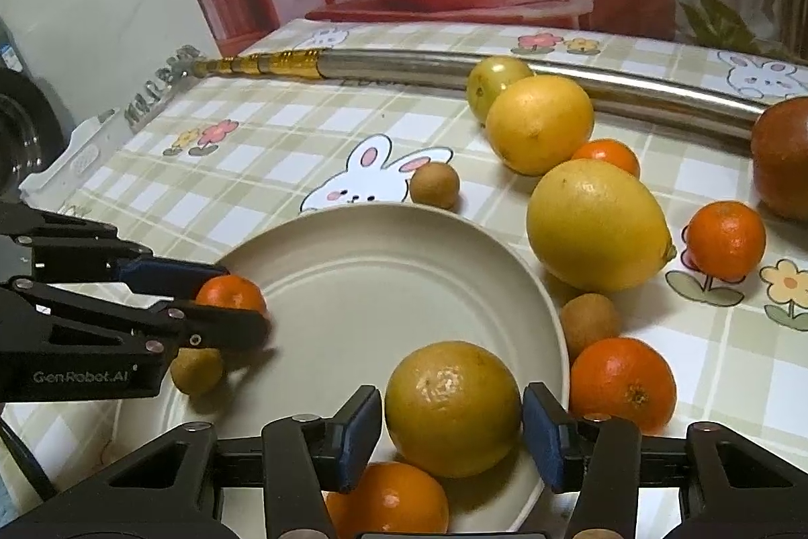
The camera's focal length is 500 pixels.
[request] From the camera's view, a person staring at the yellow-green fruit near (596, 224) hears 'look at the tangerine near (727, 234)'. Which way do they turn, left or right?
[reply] right
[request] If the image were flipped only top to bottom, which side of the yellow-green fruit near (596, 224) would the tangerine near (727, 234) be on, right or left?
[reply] right
